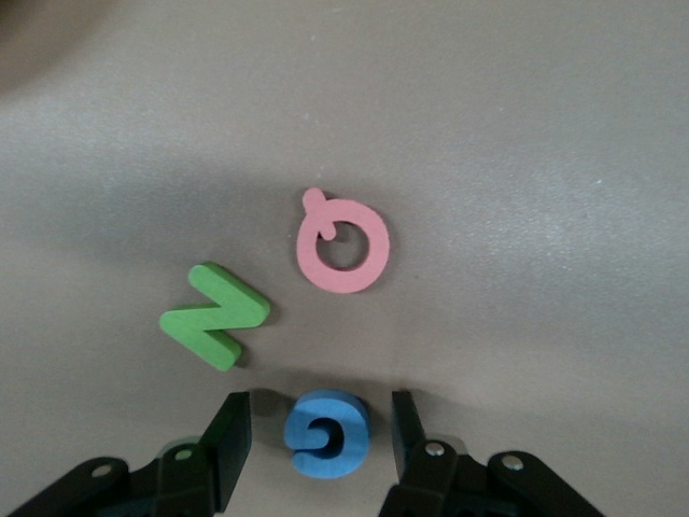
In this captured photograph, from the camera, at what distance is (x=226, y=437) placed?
0.417 feet

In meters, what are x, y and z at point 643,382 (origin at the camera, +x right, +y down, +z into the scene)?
(0.108, 0.045, 0.151)

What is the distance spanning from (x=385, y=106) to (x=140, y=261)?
0.11 m

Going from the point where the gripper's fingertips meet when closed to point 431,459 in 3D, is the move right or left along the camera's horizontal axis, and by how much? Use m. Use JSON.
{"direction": "right", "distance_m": 0.033}

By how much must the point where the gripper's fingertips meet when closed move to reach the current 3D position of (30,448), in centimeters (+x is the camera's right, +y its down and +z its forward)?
(-11.6, 1.6, 0.2)

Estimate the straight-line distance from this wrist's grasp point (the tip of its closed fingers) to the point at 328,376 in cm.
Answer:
1.8

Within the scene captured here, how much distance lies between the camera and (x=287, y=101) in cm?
14.8

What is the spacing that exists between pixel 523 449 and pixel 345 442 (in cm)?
6.7

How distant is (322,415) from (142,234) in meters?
0.10

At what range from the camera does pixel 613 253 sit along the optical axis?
0.15 m

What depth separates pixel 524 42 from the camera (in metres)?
0.14

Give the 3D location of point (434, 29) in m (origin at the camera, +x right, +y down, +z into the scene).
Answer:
(0.030, -0.080, 0.143)

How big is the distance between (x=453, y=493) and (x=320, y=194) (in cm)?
9.7

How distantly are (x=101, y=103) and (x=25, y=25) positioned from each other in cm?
3.9

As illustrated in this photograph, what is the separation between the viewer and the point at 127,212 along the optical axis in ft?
0.51

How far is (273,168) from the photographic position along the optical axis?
15.1 centimetres

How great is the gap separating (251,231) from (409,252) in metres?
0.06

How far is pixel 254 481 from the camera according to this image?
16.2 centimetres

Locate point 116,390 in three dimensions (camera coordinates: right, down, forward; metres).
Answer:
(-0.090, 0.051, 0.162)

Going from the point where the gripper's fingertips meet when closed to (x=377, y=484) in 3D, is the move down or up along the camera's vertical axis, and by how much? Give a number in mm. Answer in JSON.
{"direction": "down", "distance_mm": 26}

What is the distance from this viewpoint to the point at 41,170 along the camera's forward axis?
0.15 meters

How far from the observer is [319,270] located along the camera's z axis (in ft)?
0.48
